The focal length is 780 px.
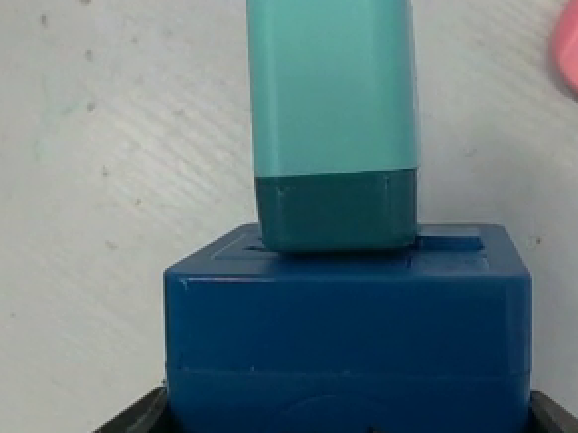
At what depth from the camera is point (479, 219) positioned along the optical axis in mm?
228

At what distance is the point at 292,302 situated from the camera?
0.119 meters

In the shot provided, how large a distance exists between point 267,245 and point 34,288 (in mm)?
164

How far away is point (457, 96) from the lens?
0.226 metres

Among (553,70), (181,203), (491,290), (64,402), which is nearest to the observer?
(491,290)

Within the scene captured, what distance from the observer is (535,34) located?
0.716ft

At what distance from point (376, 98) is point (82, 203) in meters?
0.161

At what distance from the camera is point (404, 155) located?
0.406 ft

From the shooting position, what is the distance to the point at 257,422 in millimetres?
122

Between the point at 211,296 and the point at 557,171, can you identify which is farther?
the point at 557,171

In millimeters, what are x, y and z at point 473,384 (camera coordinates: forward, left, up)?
(115, -28, -25)

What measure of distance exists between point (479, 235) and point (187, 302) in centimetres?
5.8

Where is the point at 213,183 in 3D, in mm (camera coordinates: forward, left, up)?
(249, 23, 10)

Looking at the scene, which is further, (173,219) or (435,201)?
(173,219)

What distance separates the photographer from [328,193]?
0.410 feet

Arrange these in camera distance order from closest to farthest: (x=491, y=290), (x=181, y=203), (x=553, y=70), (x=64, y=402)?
1. (x=491, y=290)
2. (x=553, y=70)
3. (x=181, y=203)
4. (x=64, y=402)

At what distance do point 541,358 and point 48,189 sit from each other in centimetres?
16.6

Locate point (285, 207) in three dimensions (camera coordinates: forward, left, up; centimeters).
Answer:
(12.6, 0.0, 0.1)

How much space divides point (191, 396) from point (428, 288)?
0.136 ft

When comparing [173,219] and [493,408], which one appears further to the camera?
[173,219]

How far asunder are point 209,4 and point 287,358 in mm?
150

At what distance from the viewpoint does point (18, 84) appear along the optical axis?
26.3 centimetres

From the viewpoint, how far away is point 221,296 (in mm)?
121
